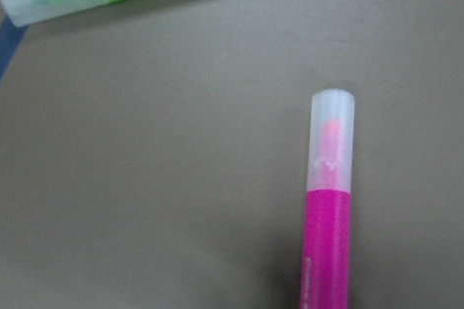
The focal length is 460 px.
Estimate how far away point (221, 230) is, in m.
0.164
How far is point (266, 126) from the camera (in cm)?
17.1
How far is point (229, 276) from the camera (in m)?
0.162
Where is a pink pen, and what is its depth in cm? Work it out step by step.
Position in the image: (324, 279)
Endpoints: (302, 258), (348, 259)
Size in the image = √((348 − 302)² + (259 − 258)²) = 46 px
Real size ≈ 1.6 cm
Distance from the camera = focal length × real size / size in the image = 460 × 1.6 / 46 = 16.0 cm
